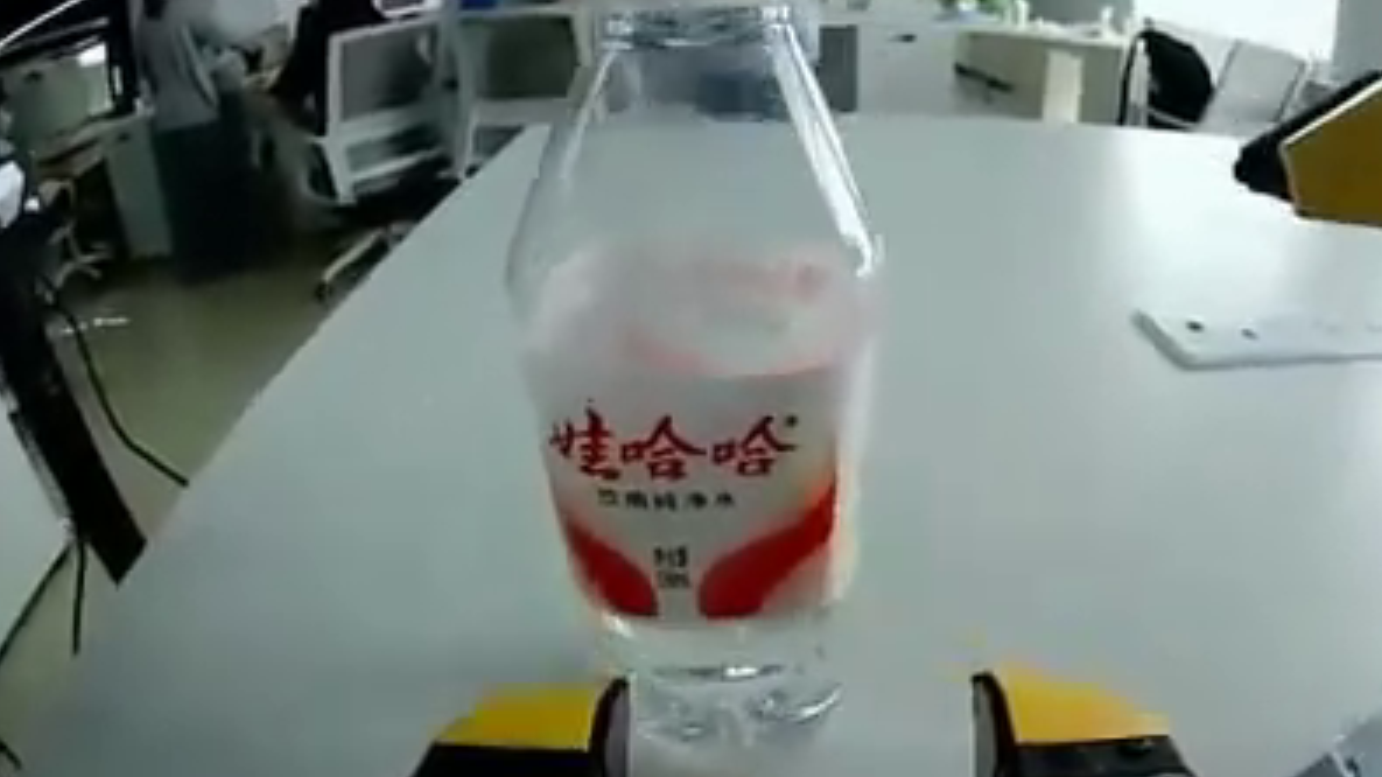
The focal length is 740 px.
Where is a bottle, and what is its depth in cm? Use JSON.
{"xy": [694, 250], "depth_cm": 9.3}
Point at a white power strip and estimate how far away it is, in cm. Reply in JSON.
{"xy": [1191, 337], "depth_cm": 34.0}
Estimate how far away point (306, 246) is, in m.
2.671
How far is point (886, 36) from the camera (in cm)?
280.9
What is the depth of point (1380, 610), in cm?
17.7
